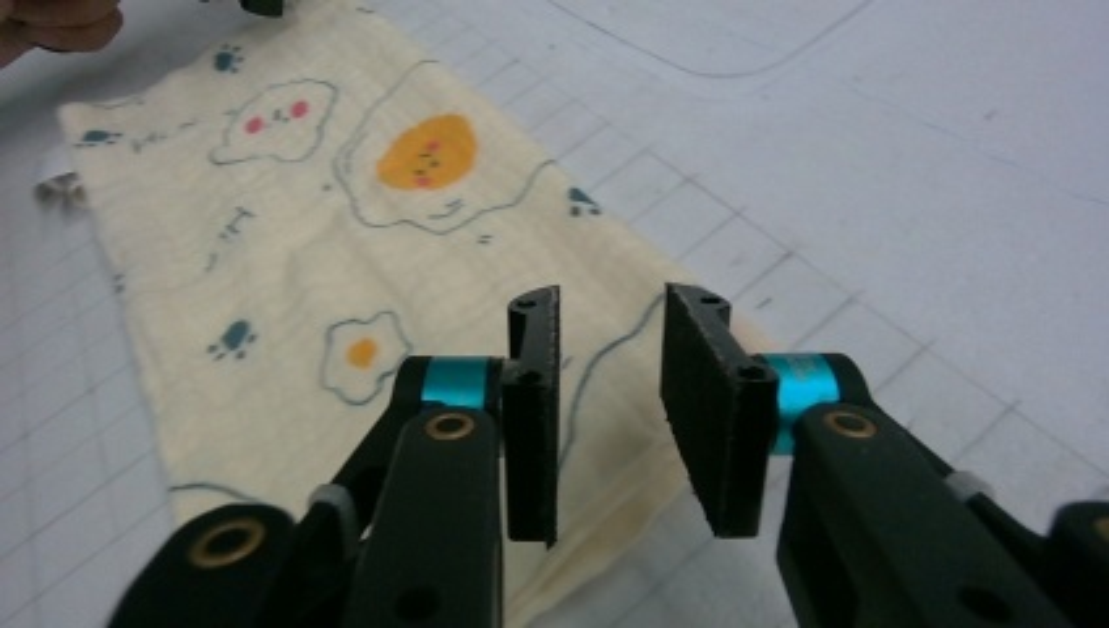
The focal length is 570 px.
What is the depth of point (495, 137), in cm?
18.0
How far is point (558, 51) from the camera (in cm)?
22.0
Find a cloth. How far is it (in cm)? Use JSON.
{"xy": [333, 208], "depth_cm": 19.3}
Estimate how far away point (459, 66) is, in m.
0.231
